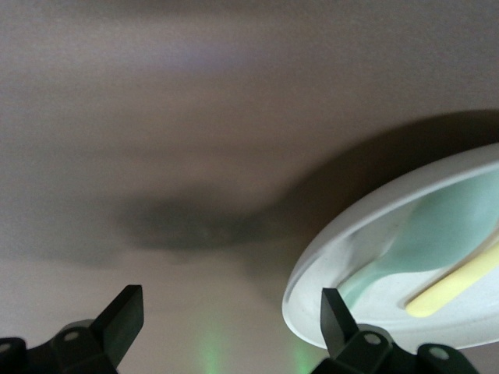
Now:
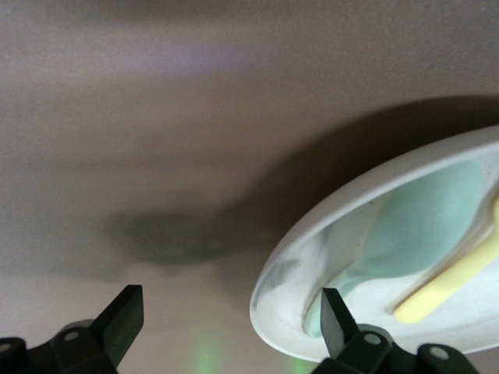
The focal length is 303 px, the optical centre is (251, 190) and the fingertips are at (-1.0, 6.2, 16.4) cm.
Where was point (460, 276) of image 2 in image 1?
[472, 274]
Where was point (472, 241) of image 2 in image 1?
[490, 241]
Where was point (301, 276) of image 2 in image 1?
[325, 269]
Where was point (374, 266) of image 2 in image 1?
[397, 261]
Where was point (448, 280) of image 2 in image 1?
[460, 278]
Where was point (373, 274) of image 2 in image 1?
[392, 269]
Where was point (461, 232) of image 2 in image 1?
[488, 232]
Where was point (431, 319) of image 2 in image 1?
[439, 314]
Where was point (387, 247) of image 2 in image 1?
[413, 245]
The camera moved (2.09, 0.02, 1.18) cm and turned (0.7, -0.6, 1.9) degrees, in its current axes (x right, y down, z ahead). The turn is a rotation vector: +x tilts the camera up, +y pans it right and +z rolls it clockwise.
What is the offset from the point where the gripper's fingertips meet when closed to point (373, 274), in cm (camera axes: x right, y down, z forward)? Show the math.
In image 1: (392, 269)
Lens distortion: small
With the camera's turn undone = (392, 269) rotated by (-0.7, 0.6, -1.9) degrees = (399, 269)
Parallax in x = 399 - 373 = 26 px
Pixels from centre = 399 - 251 = 148 px
Depth = (focal length * move right - pixels from centre * move ahead) / parallax = (303 * 2.09 - 148 * 1.18) / 26 = (633.27 - 174.64) / 26 = 458.63 / 26 = 17.6 cm
Right of the camera = (x - centre x) * depth / focal length = (373 - 251) * 17.6 / 303 = 7.1 cm
Down from the camera = (y - centre y) * depth / focal length = (274 - 190) * 17.6 / 303 = 4.9 cm
From the fingertips = (right, down, depth) - fingertips = (7.1, 4.9, 17.6) - (-1.0, 6.2, 16.4) = (8.1, -1.3, 1.2) cm
Between the fingers? no
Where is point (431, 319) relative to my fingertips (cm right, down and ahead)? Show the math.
In image 1: (439, 314)
Lens distortion: small
With the camera's turn undone = (439, 314) rotated by (-0.7, 0.6, -1.9) degrees = (449, 313)
Parallax in x = 449 - 431 = 18 px
Pixels from centre = 449 - 251 = 198 px
Depth = (focal length * move right - pixels from centre * move ahead) / parallax = (303 * 2.09 - 198 * 1.18) / 18 = (633.27 - 233.64) / 18 = 399.63 / 18 = 22.2 cm
Right of the camera: about 13.3 cm
Down from the camera: about 9.6 cm
From the fingertips = (right, down, depth) - fingertips = (13.3, 9.6, 22.2) - (-1.0, 6.2, 16.4) = (14.3, 3.4, 5.8) cm
Between the fingers? no
